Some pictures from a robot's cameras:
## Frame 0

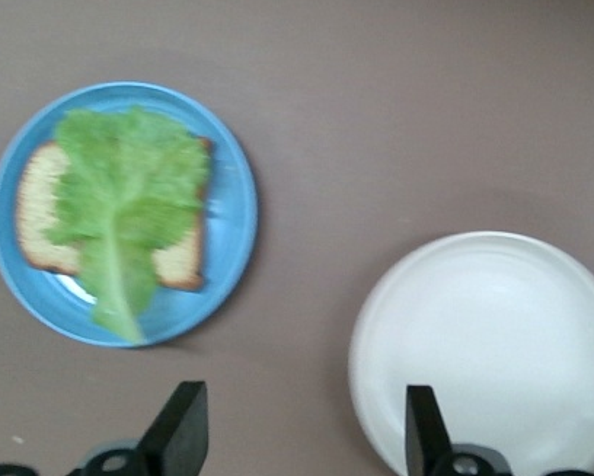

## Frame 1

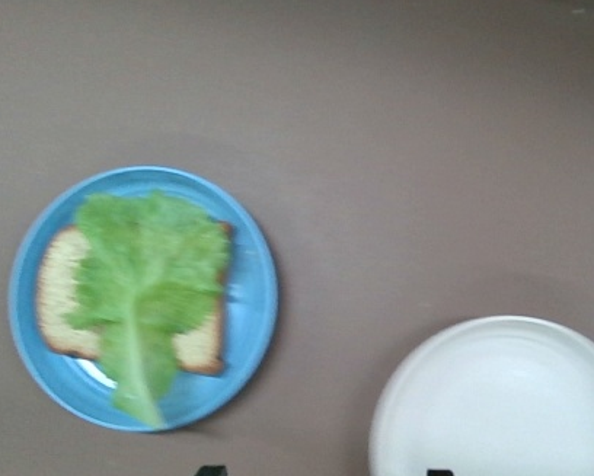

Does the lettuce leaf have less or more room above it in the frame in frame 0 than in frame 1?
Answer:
Less
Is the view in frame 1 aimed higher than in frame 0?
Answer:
Yes
